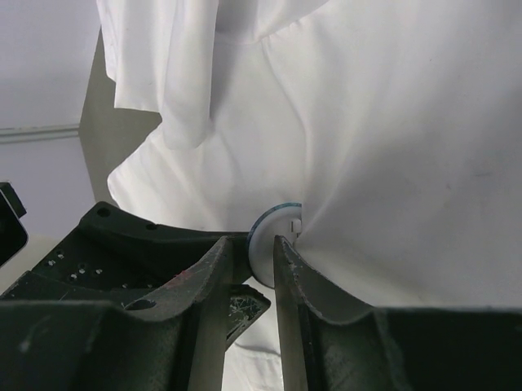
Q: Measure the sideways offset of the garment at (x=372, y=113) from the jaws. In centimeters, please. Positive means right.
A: 4.5
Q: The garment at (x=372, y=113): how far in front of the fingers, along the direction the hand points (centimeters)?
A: 1.9
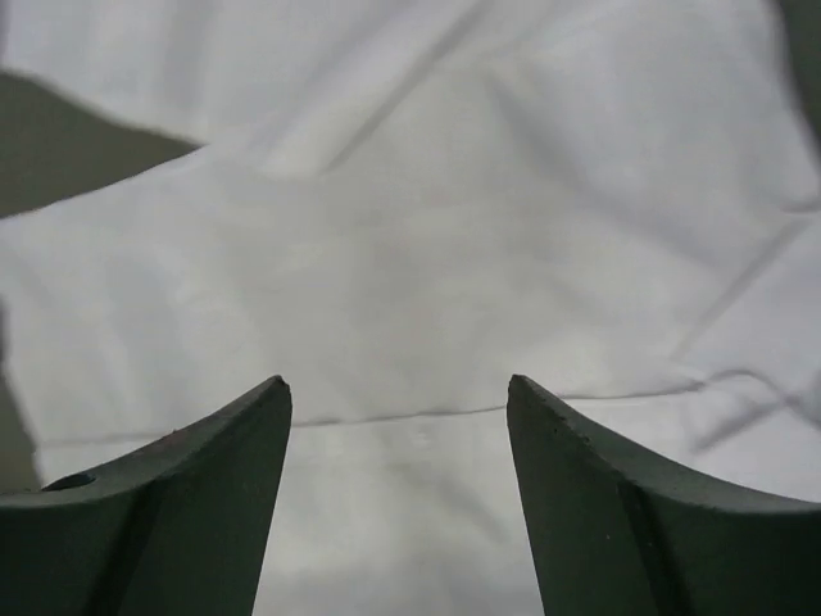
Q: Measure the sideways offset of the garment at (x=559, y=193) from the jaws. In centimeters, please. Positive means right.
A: 8.1
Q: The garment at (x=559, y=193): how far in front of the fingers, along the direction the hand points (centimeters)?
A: 13.3
